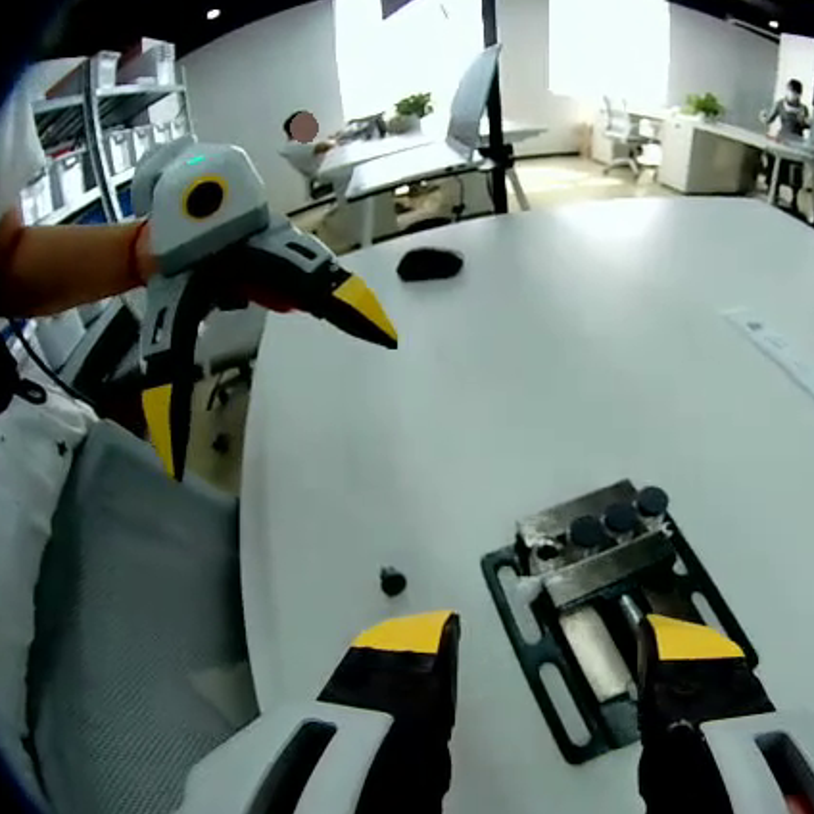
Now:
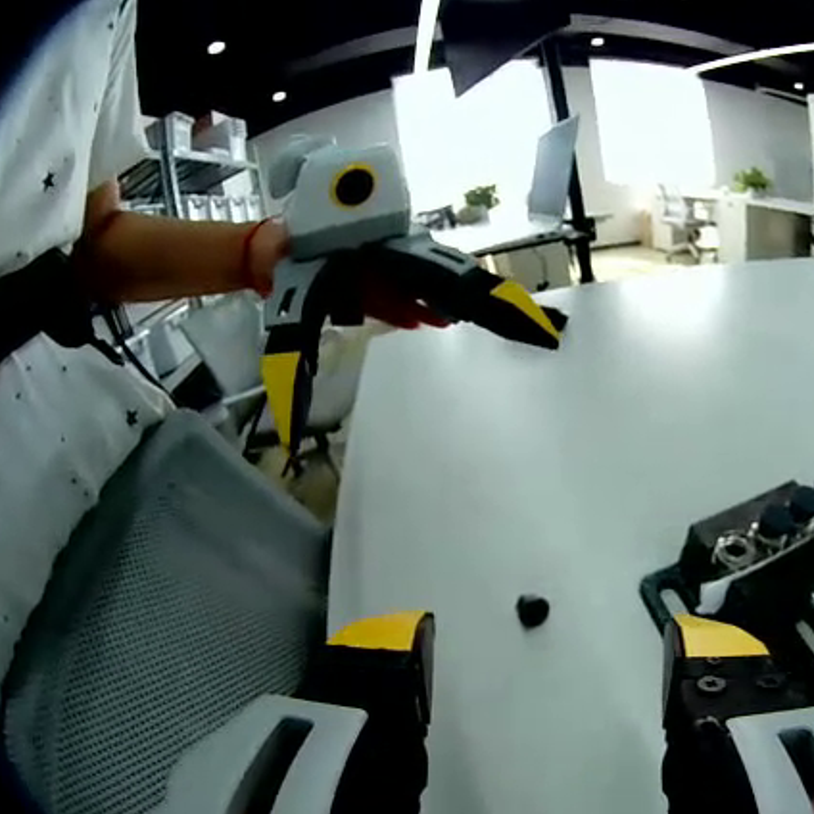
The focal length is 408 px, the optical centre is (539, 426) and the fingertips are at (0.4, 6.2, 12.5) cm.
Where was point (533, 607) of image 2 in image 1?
[393, 580]
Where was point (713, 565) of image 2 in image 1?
[530, 561]
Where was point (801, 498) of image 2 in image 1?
[617, 512]
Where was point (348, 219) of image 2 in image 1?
[204, 230]
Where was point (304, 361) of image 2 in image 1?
[178, 388]
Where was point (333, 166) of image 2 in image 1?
[182, 182]
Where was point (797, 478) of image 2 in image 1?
[632, 478]
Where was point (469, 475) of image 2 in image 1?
[350, 447]
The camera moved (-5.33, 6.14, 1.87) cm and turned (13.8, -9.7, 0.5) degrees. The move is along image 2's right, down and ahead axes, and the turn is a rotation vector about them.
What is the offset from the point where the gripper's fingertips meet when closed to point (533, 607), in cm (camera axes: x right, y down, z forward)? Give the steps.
In image 1: (393, 580)
Lens distortion: too large to triangulate
Estimated depth: about 20.8 cm
Right of the camera: about -0.3 cm
Down from the camera: about 9.9 cm
From the fingertips = (right, down, depth) - fingertips = (-0.3, 9.9, 20.8) - (0.4, 6.2, 12.5) = (-0.7, 3.7, 8.3) cm
Would the fingertips close on that exact spot? no
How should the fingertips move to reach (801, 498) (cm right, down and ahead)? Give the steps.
In image 1: (617, 512)
Lens distortion: too large to triangulate
Estimated depth: about 17.2 cm
Right of the camera: about 13.1 cm
Down from the camera: about 3.6 cm
From the fingertips = (right, down, depth) - fingertips = (13.1, 3.6, 17.2) - (0.4, 6.2, 12.5) = (12.7, -2.6, 4.7) cm
Would the fingertips close on that exact spot? no
